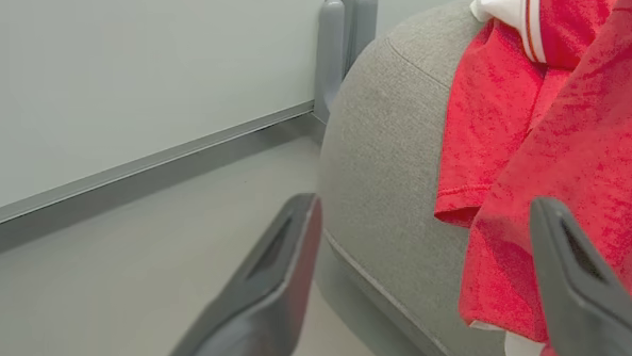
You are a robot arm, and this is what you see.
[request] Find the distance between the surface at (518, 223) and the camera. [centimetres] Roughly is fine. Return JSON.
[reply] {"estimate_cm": 22}
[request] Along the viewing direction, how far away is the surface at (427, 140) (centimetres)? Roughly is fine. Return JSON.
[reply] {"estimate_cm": 40}
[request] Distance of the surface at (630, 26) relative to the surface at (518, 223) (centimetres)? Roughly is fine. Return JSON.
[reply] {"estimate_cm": 9}
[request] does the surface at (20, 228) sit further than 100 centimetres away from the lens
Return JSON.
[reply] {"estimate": false}
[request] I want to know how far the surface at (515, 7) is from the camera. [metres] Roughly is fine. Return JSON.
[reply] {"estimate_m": 0.36}
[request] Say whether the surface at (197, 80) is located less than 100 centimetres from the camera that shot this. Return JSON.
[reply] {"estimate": true}
